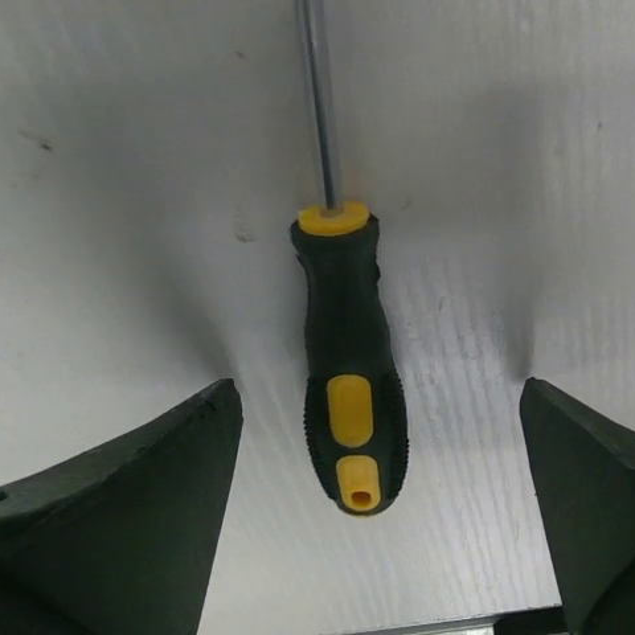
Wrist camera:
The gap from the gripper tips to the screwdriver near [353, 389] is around 0.017 m.
